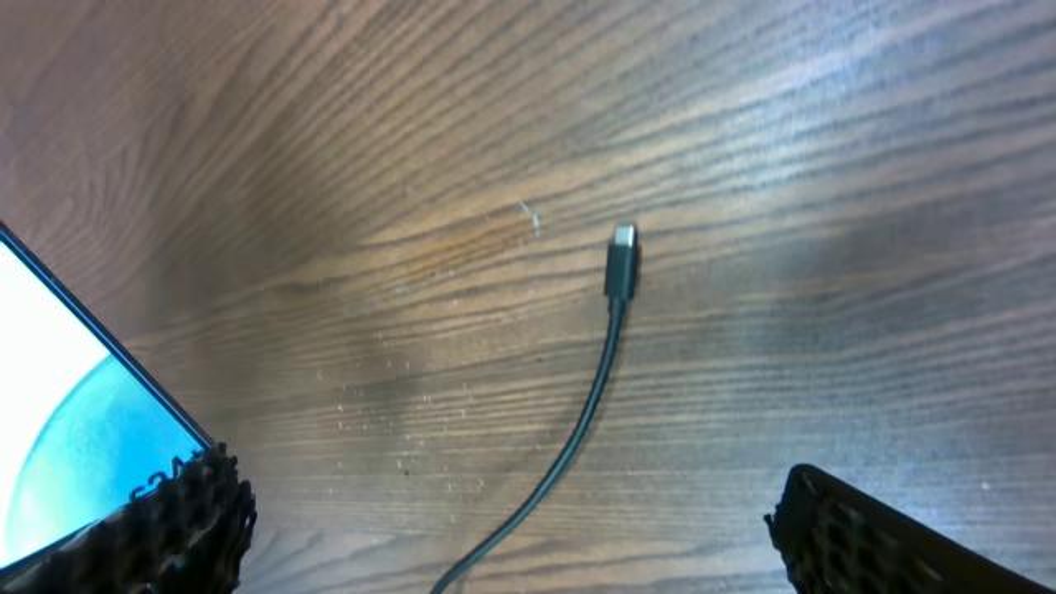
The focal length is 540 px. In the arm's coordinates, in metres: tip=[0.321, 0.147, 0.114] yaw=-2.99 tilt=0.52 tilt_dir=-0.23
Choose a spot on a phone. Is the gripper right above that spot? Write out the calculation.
Phone: pixel (96, 429)
Where the gripper would land: (679, 321)
Offset right in the image ≈ -0.157 m
Offset up in the image ≈ -0.029 m
Image right, in the arm's axes = (cos(yaw), sin(yaw)) = (cos(-2.99), sin(-2.99)) = (-0.989, -0.151)
Image up, in the arm's axes = (-sin(yaw), cos(yaw)) = (0.151, -0.989)
Move = offset right × image right + offset up × image up = -0.157 × (-0.989, -0.151) + (-0.029) × (0.151, -0.989) = (0.151, 0.052) m
New position = tip + move = (0.321, 0.147) + (0.151, 0.052) = (0.472, 0.199) m
Distance to move = √(0.151² + 0.052²) = 0.160 m
Lined up (within 0.02 m)? 0.160 ≥ 0.02, so no
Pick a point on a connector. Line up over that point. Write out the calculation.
Connector: pixel (621, 266)
Where the gripper would land: (679, 321)
Offset right in the image ≈ -0.021 m
Offset up in the image ≈ 0.020 m
Image right, in the arm's axes = (cos(yaw), sin(yaw)) = (cos(-2.99), sin(-2.99)) = (-0.989, -0.151)
Image up, in the arm's axes = (-sin(yaw), cos(yaw)) = (0.151, -0.989)
Move = offset right × image right + offset up × image up = -0.021 × (-0.989, -0.151) + 0.020 × (0.151, -0.989) = (0.024, -0.017) m
New position = tip + move = (0.321, 0.147) + (0.024, -0.017) = (0.345, 0.130) m
Distance to move = √(0.024² + (-0.017)²) = 0.029 m
Lined up already (within 0.02 m)? 0.029 ≥ 0.02, so no
